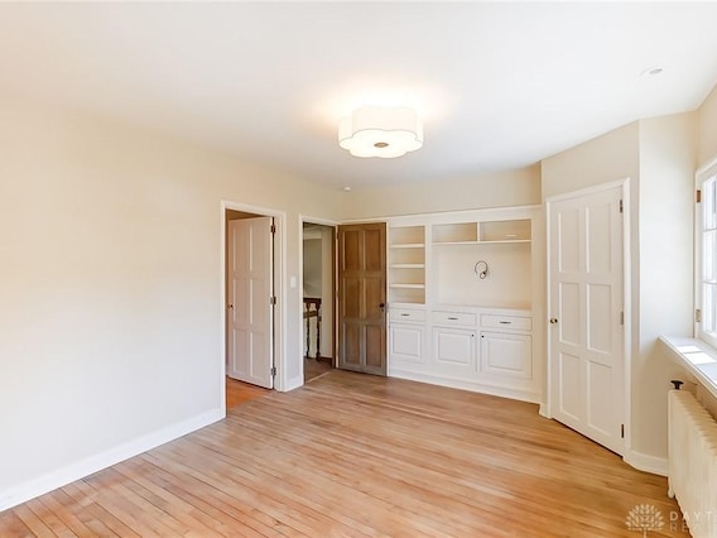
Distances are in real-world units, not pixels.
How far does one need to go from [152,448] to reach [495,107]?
3620mm

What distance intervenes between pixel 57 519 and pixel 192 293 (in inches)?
68.1

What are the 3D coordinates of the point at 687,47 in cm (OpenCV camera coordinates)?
(157, -106, 180)

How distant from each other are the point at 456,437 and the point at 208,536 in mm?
2011

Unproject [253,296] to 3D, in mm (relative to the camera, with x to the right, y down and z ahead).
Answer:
(-1263, 326, 4587)

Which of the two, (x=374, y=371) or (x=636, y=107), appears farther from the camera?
(x=374, y=371)

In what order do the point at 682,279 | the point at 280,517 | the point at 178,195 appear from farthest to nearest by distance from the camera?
the point at 178,195, the point at 682,279, the point at 280,517

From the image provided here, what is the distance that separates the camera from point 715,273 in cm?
237

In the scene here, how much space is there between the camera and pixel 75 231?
2631mm

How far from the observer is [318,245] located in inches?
240

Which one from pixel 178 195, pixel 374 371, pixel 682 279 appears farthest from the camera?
pixel 374 371

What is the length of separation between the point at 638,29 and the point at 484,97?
824 mm

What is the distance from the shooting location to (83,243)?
2676 millimetres

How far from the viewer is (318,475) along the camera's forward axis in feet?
8.68

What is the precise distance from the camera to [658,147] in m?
2.63

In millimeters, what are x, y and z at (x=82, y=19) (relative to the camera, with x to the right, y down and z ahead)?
(-1161, -1050, 1619)

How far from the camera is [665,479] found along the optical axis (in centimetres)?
255

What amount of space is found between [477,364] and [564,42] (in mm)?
3472

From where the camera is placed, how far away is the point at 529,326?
162 inches

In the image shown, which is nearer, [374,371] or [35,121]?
[35,121]

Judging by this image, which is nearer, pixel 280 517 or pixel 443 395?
pixel 280 517

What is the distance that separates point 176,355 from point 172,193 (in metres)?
1.38

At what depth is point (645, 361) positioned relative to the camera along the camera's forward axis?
2.67 m
